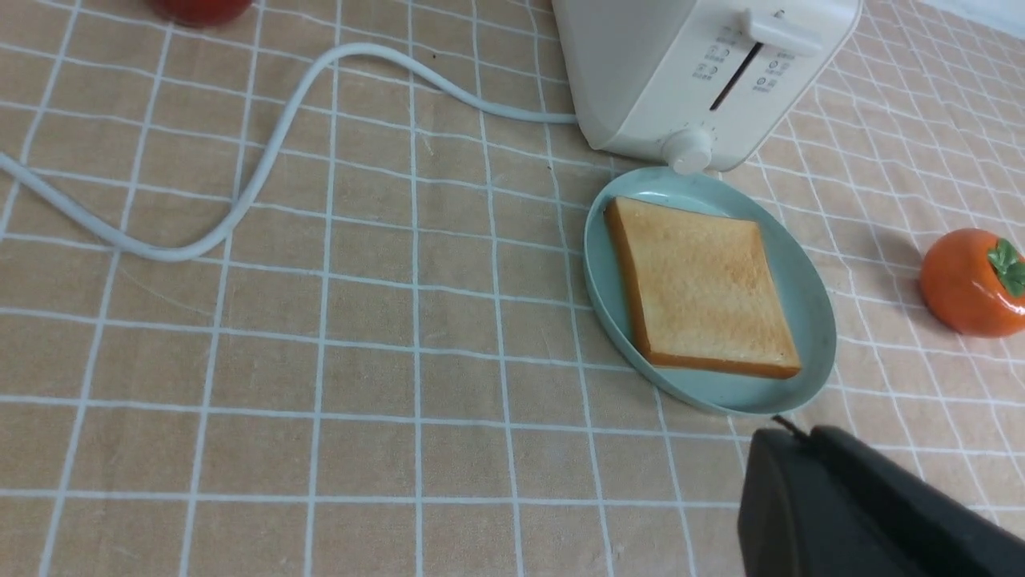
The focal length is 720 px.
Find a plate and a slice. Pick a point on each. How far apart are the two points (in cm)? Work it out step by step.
Plate: pixel (724, 393), depth ≈ 43.3 cm
Slice: pixel (709, 325), depth ≈ 43.0 cm
Gap in the image plane ≈ 4.2 cm
Depth gap = 43.3 − 43.0 = 0.3 cm
Distance = √(gap in the image plane² + depth gap²) = √(4.2² + 0.3²) = 4.2 cm
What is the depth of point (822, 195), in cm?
57.8
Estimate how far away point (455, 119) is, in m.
0.473
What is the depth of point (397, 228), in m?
0.411
